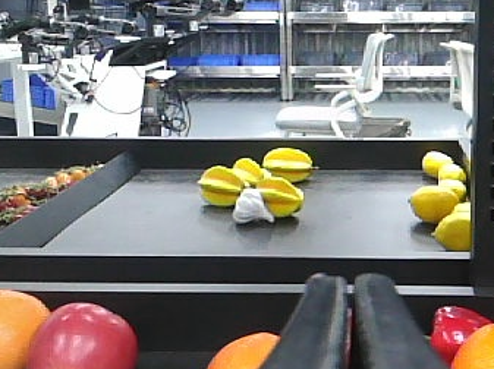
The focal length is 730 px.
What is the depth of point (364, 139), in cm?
154.9
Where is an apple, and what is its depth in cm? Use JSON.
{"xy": [82, 350], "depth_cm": 64.3}
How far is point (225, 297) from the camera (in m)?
0.771
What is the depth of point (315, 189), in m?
1.417
